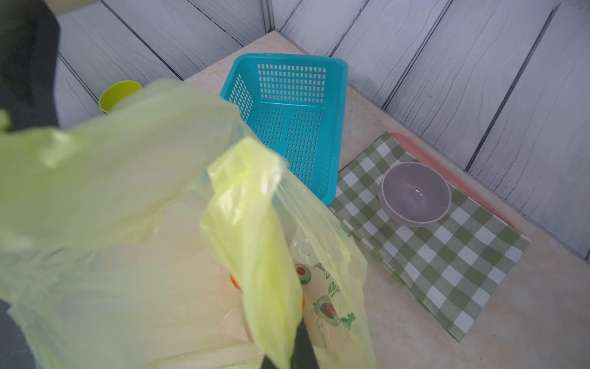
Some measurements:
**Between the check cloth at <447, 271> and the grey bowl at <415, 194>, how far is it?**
Just about 133 millimeters.

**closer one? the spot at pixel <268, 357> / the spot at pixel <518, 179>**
It looks like the spot at pixel <268, 357> is nearer.

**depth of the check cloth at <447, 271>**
354 millimeters from the camera.

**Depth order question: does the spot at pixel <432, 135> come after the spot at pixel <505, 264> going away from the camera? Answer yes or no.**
yes

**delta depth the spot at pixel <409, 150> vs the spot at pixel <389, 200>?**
by 60 millimeters

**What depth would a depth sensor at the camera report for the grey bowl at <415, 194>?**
I'd estimate 398 millimeters.

